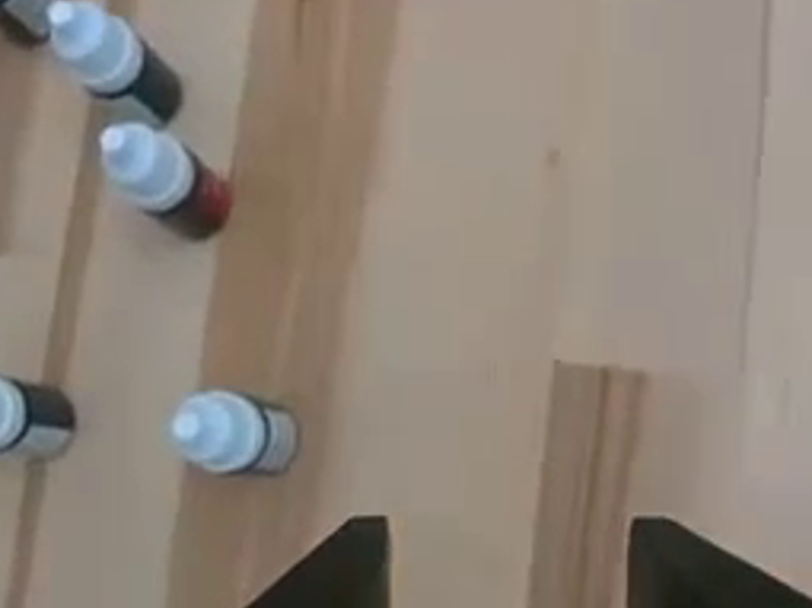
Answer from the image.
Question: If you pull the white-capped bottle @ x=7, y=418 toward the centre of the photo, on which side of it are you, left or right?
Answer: right

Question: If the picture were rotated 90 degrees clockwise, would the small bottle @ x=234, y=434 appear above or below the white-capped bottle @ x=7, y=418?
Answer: below

